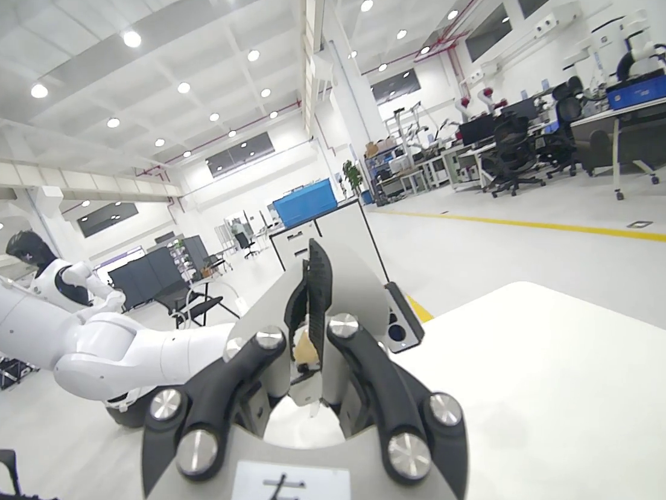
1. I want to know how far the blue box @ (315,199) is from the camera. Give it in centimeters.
199.5cm
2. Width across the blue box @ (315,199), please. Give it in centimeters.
21.2cm
